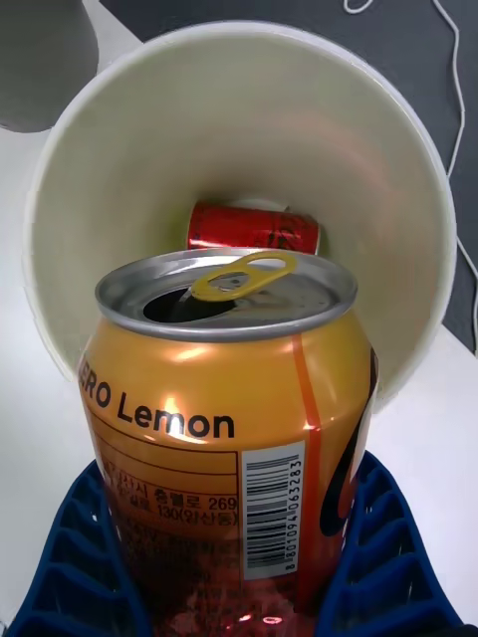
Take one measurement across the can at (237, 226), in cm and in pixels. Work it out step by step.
True span: about 11.6 cm
Edge pixels: (189, 225), (319, 230)
Apparent span = sqrt((319 - 189)^2 + (230 - 225)^2) = 130 px
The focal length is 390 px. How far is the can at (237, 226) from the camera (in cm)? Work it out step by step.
Distance = focal length * true span / apparent span = 390 * 11.6 / 130 = 34.8 cm
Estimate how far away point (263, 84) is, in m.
0.204
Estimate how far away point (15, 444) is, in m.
0.439
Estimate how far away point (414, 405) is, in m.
0.439
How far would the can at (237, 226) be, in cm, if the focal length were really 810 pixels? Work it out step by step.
Distance = focal length * true span / apparent span = 810 * 11.6 / 130 = 72.3 cm
